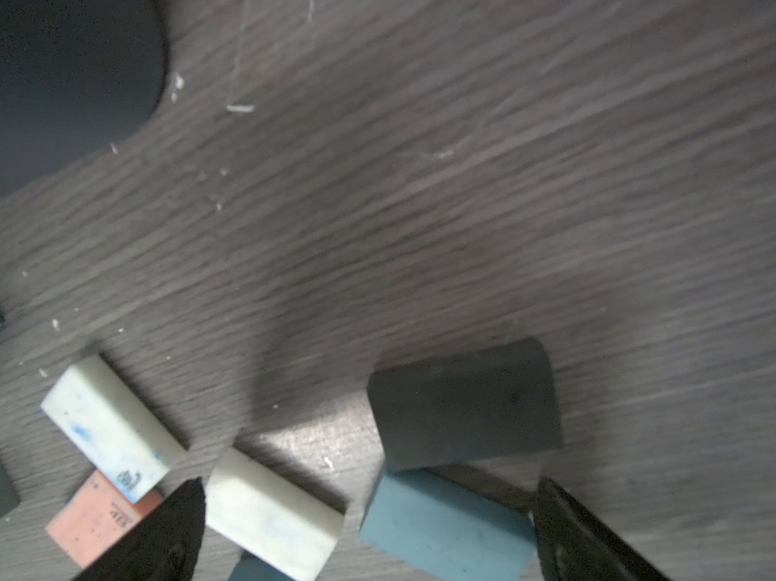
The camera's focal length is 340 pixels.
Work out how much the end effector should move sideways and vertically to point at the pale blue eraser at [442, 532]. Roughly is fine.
2 cm right and 1 cm down
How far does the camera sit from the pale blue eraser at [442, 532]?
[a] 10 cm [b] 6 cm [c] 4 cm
a
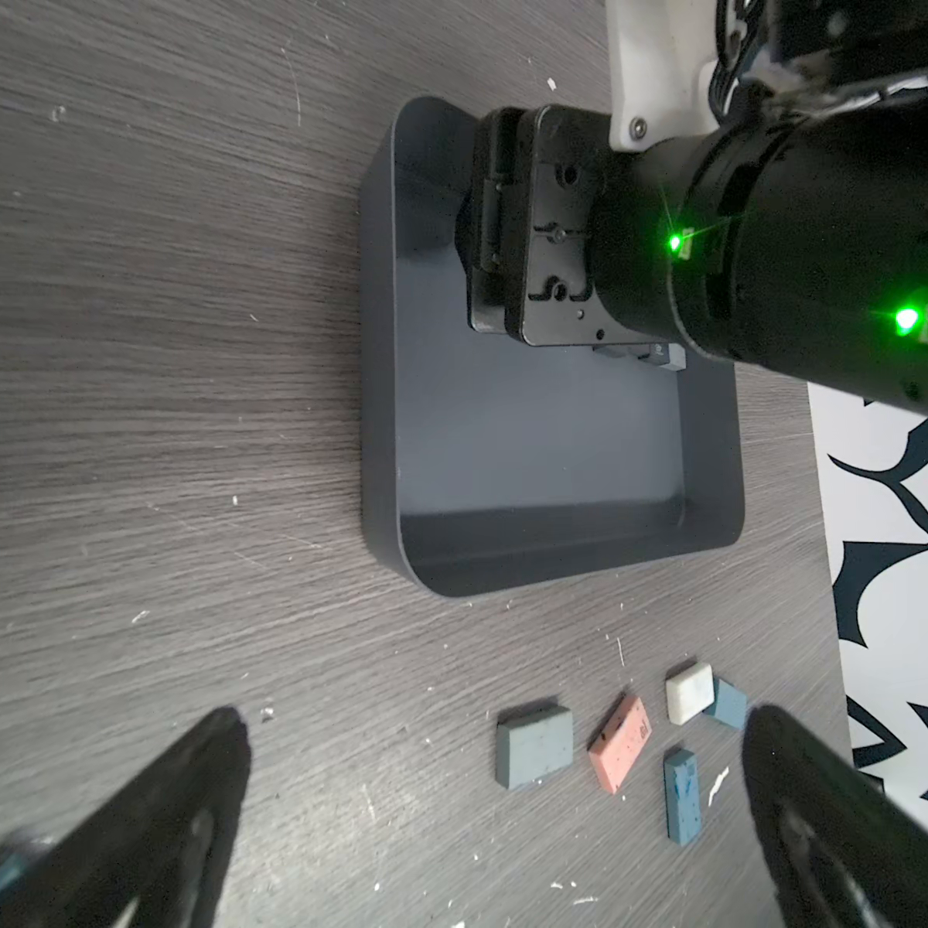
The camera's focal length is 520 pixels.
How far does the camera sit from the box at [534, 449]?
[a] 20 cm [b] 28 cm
b
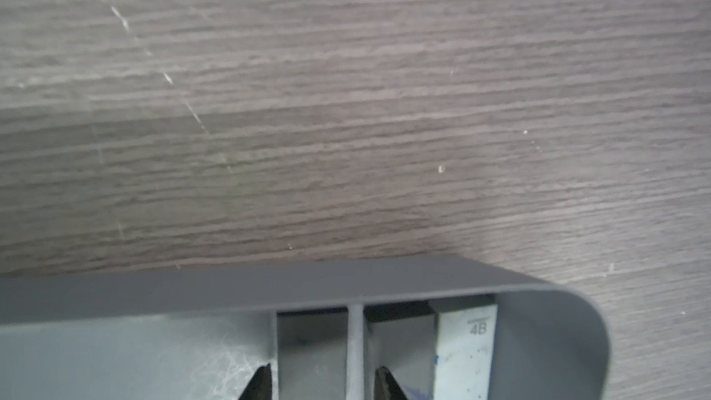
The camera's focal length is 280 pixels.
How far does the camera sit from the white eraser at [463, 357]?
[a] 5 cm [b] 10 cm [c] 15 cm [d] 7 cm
b
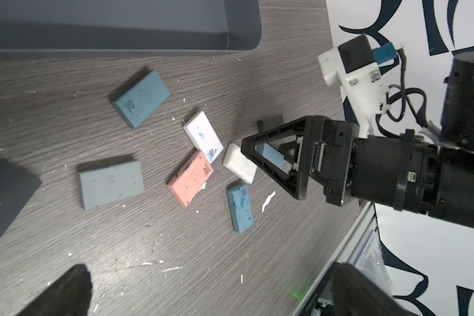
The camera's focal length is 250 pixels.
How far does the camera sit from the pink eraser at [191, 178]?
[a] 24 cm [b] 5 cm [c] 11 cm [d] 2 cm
a
